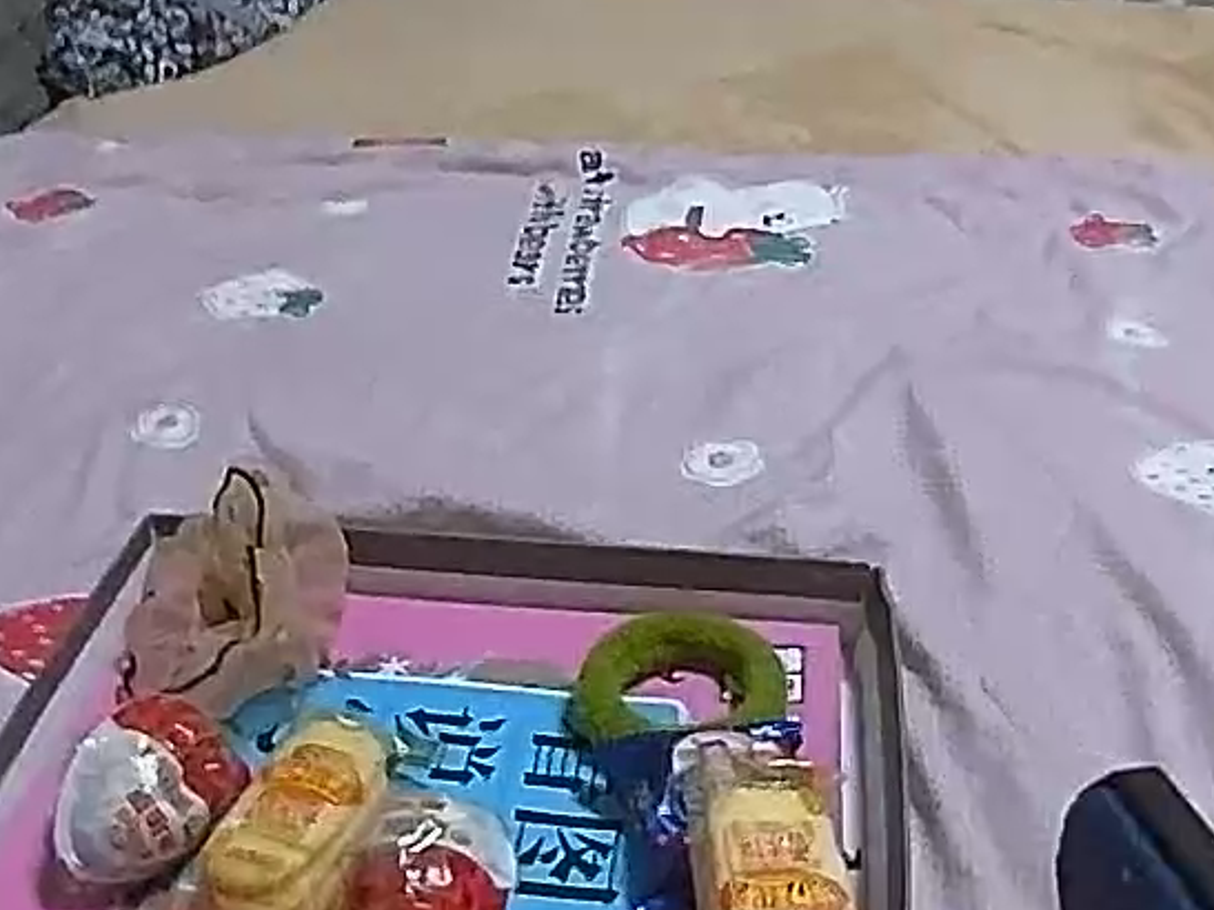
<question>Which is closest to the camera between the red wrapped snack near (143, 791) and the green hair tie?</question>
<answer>red wrapped snack</answer>
